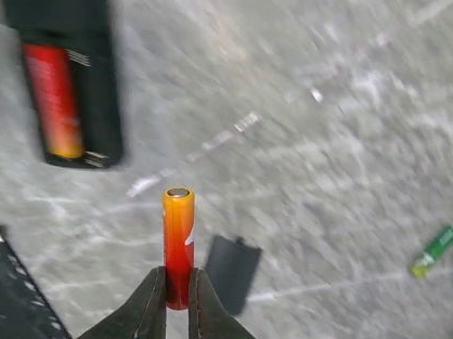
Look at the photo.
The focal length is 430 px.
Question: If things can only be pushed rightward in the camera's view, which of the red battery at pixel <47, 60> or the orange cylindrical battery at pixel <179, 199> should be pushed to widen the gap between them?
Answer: The orange cylindrical battery

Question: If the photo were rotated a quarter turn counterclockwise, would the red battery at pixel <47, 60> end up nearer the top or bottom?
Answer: Bottom

